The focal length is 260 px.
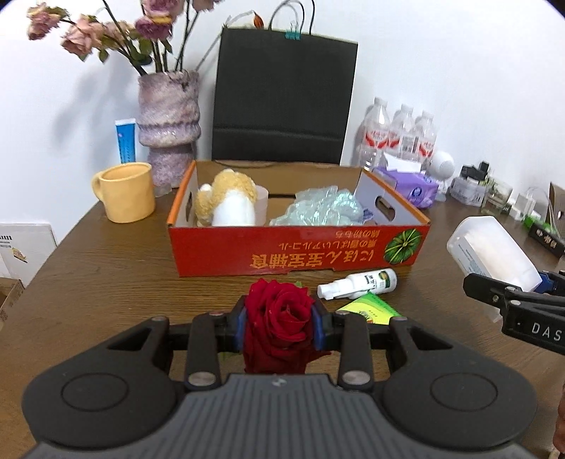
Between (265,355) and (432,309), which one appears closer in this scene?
(265,355)

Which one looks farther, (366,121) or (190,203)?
(366,121)

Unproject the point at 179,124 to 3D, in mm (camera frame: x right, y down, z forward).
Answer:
(-189, -212, 441)

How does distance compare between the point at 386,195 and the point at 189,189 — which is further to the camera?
the point at 386,195

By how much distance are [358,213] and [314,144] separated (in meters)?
0.183

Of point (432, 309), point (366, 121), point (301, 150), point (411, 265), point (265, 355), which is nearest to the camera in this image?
point (265, 355)

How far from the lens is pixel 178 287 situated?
0.914ft

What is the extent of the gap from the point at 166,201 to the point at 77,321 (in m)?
0.295

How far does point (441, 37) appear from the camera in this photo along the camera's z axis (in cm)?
45.1

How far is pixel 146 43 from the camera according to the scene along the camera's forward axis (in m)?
0.334

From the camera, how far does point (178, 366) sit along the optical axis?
194 mm

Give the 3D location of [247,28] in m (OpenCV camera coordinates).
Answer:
(-0.058, -0.370, 0.359)

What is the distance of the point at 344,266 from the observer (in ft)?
1.073

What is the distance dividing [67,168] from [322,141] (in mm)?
677

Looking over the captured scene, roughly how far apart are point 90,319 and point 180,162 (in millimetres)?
367

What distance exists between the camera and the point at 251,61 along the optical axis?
0.391m

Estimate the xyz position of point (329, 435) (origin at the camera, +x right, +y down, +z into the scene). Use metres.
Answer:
(0.010, 0.039, 0.041)

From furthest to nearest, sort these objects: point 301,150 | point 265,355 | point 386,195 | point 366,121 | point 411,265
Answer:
point 366,121, point 301,150, point 386,195, point 411,265, point 265,355

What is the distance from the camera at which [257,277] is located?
30.8 cm

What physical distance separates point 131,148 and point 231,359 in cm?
47.3

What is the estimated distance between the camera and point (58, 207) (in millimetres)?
593

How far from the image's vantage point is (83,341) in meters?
0.192

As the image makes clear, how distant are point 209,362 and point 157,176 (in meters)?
0.510
